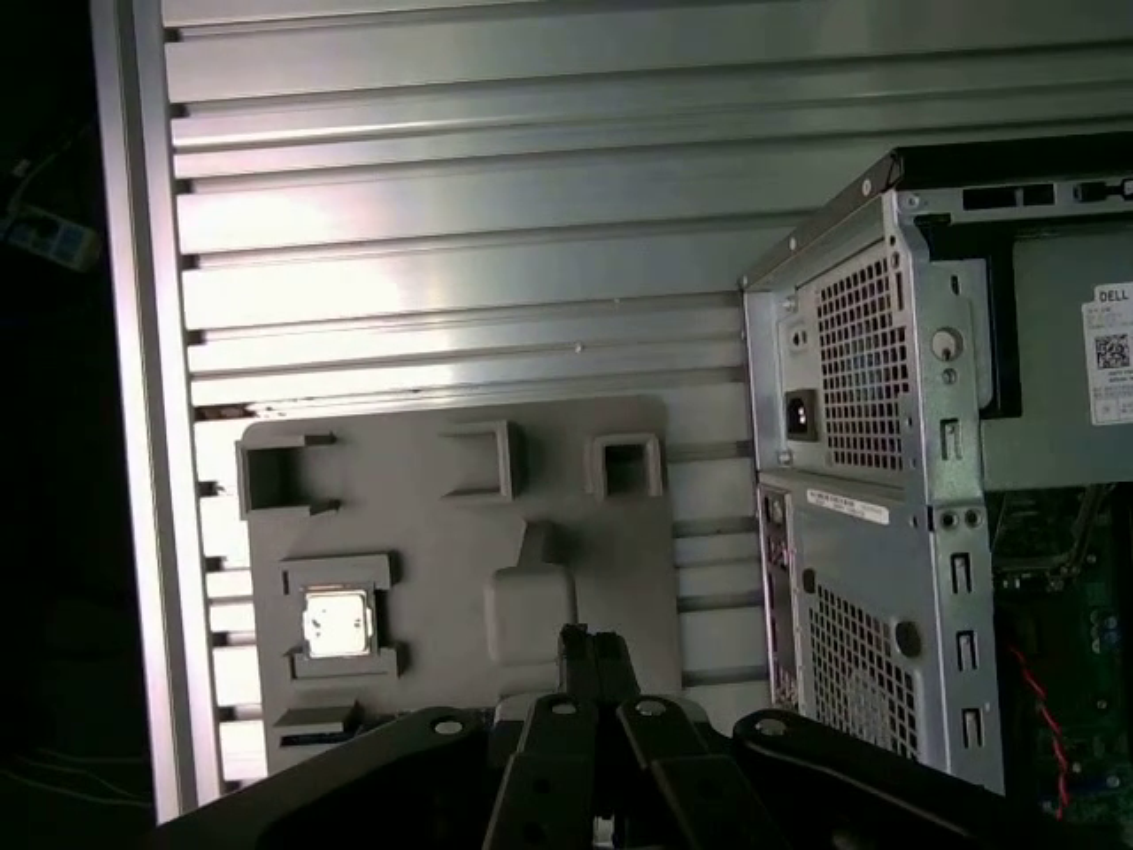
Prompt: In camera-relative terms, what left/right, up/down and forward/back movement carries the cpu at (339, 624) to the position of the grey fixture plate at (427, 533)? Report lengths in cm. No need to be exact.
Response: 4 cm right, 4 cm up, 1 cm forward.

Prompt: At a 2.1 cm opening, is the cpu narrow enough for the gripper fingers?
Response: No.

